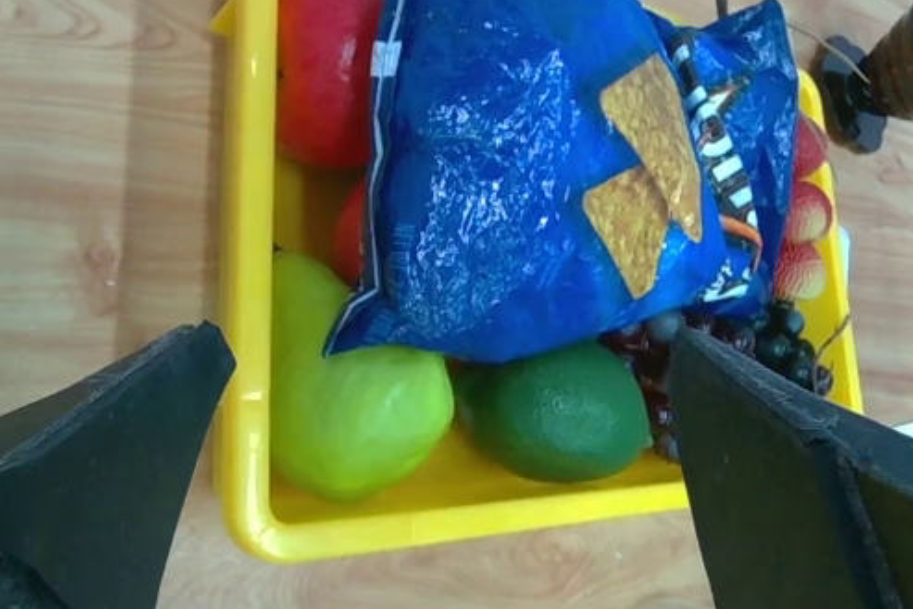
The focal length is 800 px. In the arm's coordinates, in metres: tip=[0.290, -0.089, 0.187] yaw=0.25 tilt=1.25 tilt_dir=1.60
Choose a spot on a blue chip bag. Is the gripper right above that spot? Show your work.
Blue chip bag: at (541, 211)
Going straight down, the gripper lands at: (163, 412)
Error right in the picture ≈ 0.086 m
Error up in the picture ≈ 0.063 m
Picture right, in the arm's axes = (cos(yaw), sin(yaw)) = (cos(0.25), sin(0.25)) = (0.969, 0.247)
Picture up, in the arm's axes = (-sin(yaw), cos(yaw)) = (-0.247, 0.969)
Move = error right × picture right + error up × picture up = 0.086 × (0.969, 0.247) + 0.063 × (-0.247, 0.969) = (0.068, 0.082) m
New position = tip + move = (0.290, -0.089) + (0.068, 0.082) = (0.358, -0.007) m
Length of the move = √(0.068² + 0.082²) = 0.107 m
Lined up (within 0.02 m)? 0.107 ≥ 0.02, so no
